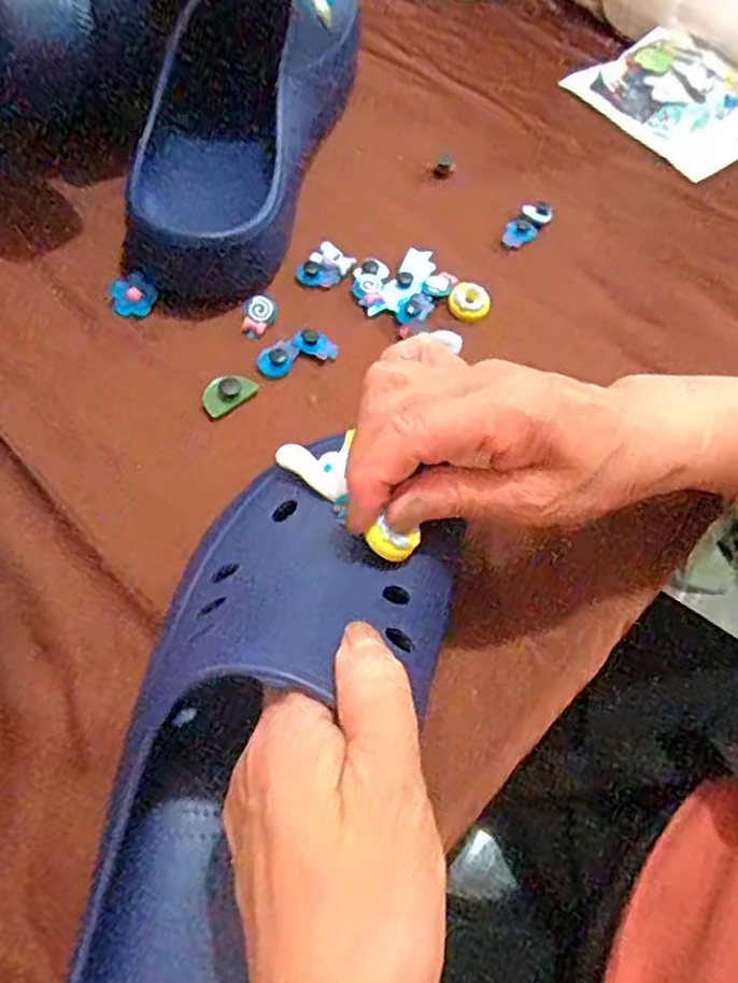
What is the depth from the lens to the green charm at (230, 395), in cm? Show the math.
Edges: (206, 415), (256, 381)
Physical span across the line of sight ≈ 3.2 cm
Apparent span = sqrt((256 - 206)^2 + (415 - 381)^2) = 60 px
Focal length ≈ 710 px
Depth = focal length * physical span / apparent span = 710 * 3.2 / 60 = 37.9 cm
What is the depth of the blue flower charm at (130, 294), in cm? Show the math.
Edges: (109, 296), (157, 296)
Physical span across the line of sight ≈ 2.8 cm
Apparent span = 157 - 109 = 48 px
Depth = focal length * physical span / apparent span = 710 * 2.8 / 48 = 41.4 cm
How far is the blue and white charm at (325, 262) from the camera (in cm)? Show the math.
Edges: (338, 249), (303, 287)
Physical span across the line of sight ≈ 3.1 cm
Apparent span = sqrt((338 - 303)^2 + (287 - 249)^2) = 52 px
Depth = focal length * physical span / apparent span = 710 * 3.1 / 52 = 42.3 cm
